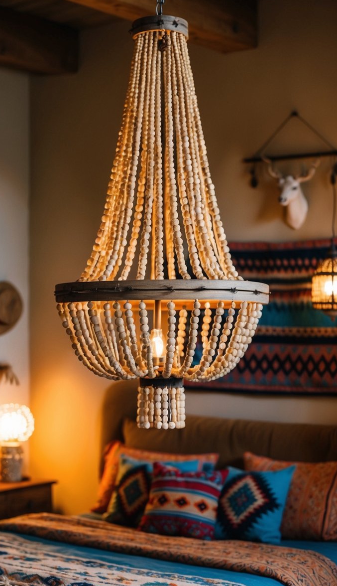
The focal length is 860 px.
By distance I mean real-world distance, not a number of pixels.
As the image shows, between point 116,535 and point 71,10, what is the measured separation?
112 inches

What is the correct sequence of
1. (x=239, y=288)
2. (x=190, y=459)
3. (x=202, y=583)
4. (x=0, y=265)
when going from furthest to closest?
(x=0, y=265), (x=190, y=459), (x=202, y=583), (x=239, y=288)

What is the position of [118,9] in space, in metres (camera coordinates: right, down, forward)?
(-0.23, -1.32, 3.96)

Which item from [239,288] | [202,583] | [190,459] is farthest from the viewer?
[190,459]

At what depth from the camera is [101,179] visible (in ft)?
16.6

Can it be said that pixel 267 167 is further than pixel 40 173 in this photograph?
No

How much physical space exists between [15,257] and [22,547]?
209 cm

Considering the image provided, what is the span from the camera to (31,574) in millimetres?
3223

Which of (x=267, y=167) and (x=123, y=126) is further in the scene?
(x=267, y=167)

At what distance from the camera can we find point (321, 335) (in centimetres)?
427

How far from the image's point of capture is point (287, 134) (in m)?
4.44

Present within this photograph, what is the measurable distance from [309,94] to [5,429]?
251 cm

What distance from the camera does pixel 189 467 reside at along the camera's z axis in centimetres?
417

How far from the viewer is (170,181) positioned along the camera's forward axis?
2.14 metres

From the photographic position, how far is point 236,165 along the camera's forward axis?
461 cm

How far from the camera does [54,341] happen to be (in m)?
5.25

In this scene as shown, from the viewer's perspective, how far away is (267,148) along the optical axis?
4505 mm

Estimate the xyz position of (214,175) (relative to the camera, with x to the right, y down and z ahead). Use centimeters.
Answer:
(25, -64, 469)

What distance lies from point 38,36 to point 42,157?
75 cm

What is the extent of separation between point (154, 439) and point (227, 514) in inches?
30.5

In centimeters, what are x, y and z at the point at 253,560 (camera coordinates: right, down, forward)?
(33, 105, 338)

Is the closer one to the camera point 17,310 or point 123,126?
point 123,126

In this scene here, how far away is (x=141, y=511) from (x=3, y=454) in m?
1.11
